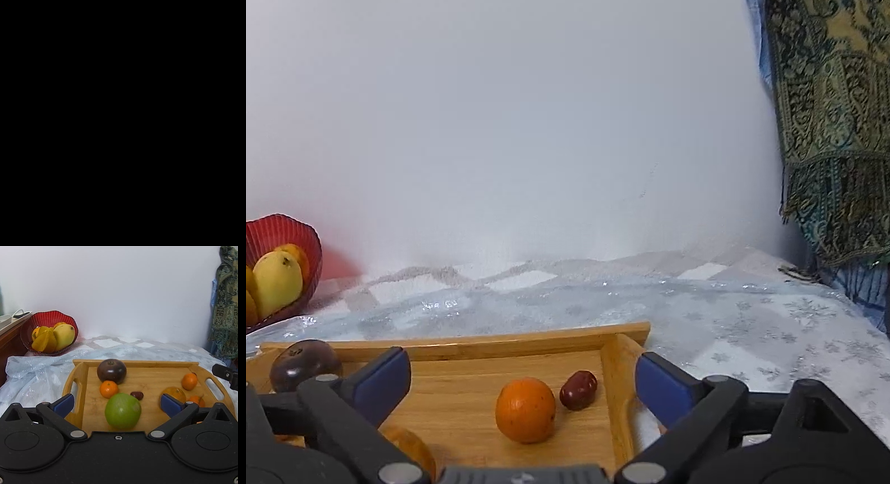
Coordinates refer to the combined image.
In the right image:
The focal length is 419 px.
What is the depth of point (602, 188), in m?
0.602
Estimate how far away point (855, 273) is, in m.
0.452
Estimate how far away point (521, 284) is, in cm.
53.9
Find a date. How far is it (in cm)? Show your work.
Pixel: (578, 389)
Opposite edges: (566, 408), (593, 373)
Size in pixels = sqrt((593 - 566)^2 + (408 - 373)^2) = 44 px
Real size: about 3.0 cm
Distance from the camera = focal length * real size / size in pixels = 419 * 3.0 / 44 = 28.6 cm
